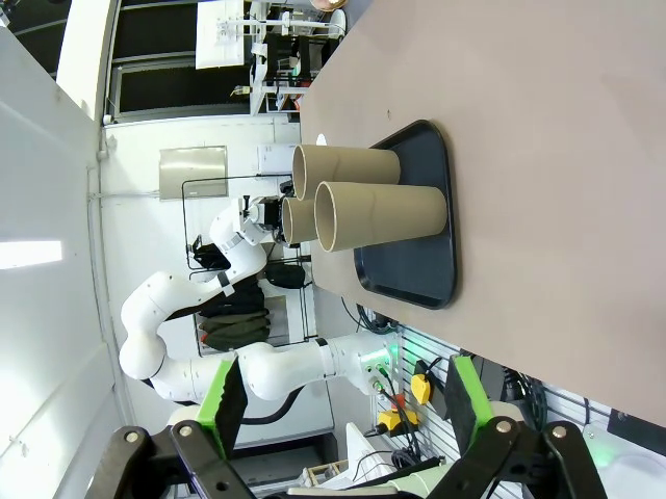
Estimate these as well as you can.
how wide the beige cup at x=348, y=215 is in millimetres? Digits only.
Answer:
70
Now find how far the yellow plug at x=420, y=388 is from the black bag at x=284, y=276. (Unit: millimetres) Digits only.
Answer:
3275
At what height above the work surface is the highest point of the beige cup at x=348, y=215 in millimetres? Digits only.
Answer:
160
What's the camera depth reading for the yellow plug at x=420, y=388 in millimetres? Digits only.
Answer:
812
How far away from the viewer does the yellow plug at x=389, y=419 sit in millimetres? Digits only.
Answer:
891
